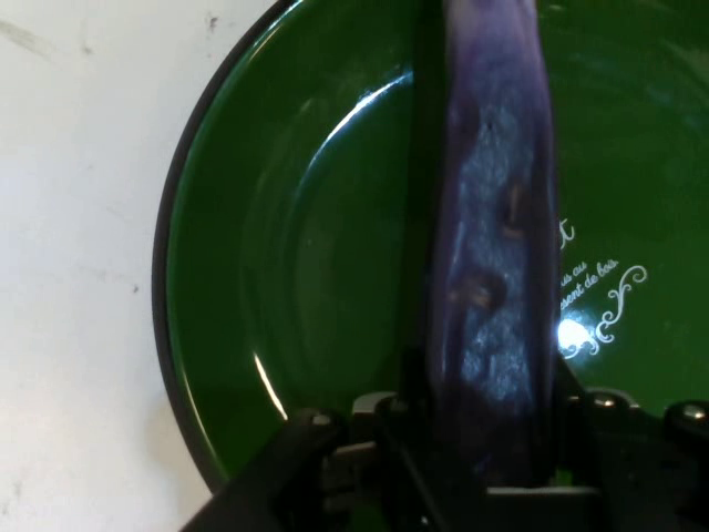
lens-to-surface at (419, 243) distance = 22.2 cm
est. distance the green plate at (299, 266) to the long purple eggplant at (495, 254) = 8.2 cm
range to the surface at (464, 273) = 15.6 cm
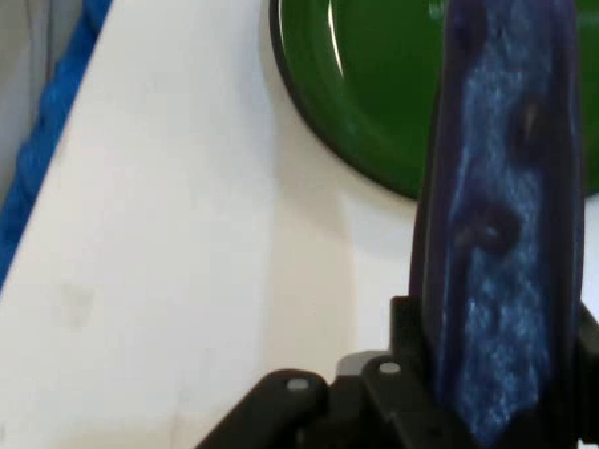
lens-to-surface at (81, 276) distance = 41.6 cm
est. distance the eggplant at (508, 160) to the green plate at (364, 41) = 28.3 cm
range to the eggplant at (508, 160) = 15.4 cm
